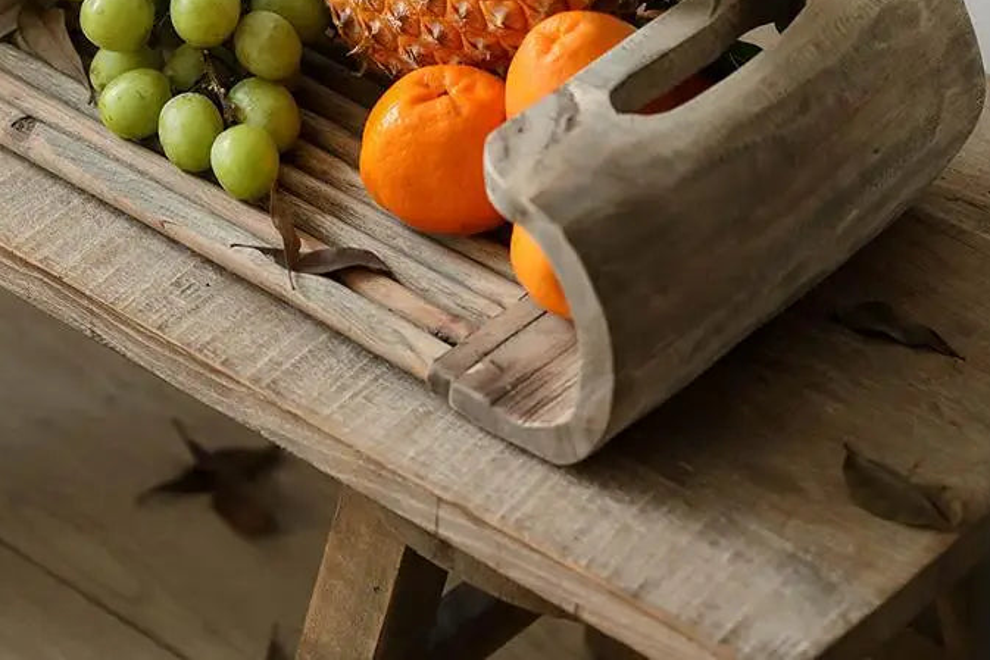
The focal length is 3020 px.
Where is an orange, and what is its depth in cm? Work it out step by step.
Position in the image: (434, 149)
Edges: (424, 231), (446, 65)
Size in the image = sqrt((446 - 424)^2 + (231 - 65)^2) = 167 px
Real size: about 6.8 cm
Distance = focal length * real size / size in the image = 3020 * 6.8 / 167 = 123.0 cm
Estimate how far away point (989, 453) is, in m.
1.160
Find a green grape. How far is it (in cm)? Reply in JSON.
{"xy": [205, 8], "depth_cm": 127.3}
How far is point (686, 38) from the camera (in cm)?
117.0
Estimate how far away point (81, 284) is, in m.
1.212
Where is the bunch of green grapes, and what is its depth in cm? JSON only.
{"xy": [190, 33], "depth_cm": 127.8}
